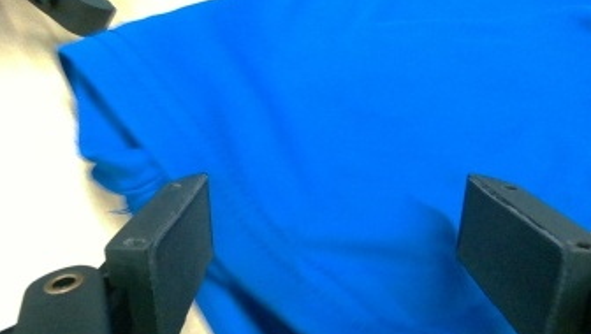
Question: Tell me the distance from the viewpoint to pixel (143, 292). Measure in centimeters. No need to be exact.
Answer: 6 cm

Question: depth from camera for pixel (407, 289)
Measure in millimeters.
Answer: 98 mm

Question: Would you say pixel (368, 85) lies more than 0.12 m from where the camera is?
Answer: yes

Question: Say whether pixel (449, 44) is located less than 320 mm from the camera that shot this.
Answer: yes

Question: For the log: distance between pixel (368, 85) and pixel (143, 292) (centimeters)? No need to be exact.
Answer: 12 cm

